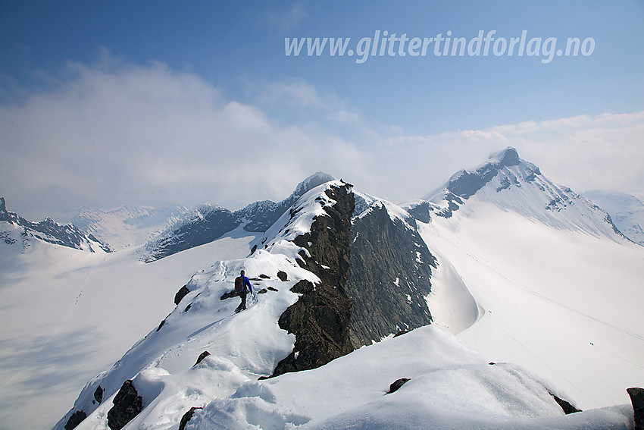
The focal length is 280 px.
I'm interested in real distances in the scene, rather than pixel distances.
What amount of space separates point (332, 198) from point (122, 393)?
31.5 meters

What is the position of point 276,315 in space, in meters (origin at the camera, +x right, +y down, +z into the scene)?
(-2.19, 4.82, 13.41)

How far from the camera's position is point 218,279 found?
59.5ft

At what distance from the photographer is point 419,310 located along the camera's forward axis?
77688mm

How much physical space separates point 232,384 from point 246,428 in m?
4.82

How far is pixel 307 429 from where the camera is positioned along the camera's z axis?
4531 mm

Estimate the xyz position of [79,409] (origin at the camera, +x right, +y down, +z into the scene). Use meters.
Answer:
(-12.47, 10.00, 14.40)

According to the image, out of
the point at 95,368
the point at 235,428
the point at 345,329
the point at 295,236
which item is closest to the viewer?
the point at 235,428

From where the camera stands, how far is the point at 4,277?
257 ft

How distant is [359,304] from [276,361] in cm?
5331

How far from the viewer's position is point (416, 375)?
271 inches

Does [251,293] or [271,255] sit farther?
[271,255]

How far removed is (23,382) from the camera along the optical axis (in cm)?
3888

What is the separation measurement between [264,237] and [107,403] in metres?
35.4

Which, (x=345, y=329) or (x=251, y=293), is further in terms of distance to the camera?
(x=345, y=329)

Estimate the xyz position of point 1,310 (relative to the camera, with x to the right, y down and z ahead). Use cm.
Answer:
(-6770, 2019, 5931)

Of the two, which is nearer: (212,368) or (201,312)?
(212,368)

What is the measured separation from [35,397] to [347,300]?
44024 millimetres

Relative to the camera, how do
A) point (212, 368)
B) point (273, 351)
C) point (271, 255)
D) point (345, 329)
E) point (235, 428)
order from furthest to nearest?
point (271, 255) → point (345, 329) → point (273, 351) → point (212, 368) → point (235, 428)

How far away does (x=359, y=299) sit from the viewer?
62688 millimetres

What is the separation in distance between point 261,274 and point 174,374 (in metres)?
8.04

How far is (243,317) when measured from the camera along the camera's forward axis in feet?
40.9

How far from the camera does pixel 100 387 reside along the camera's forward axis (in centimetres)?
1461
